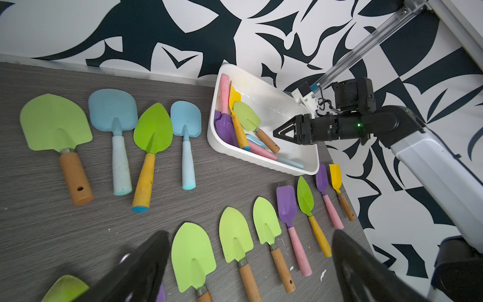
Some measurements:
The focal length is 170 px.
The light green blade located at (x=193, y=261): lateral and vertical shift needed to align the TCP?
left by 0.10 metres / down by 0.23 metres
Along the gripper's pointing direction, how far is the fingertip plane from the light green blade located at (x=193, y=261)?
0.12 metres
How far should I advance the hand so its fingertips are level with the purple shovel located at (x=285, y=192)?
0.30 metres
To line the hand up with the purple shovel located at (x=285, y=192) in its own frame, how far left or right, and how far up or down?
right by 0.11 metres / down by 0.23 metres
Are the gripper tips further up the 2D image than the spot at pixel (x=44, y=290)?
yes
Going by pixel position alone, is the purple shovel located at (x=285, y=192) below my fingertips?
no
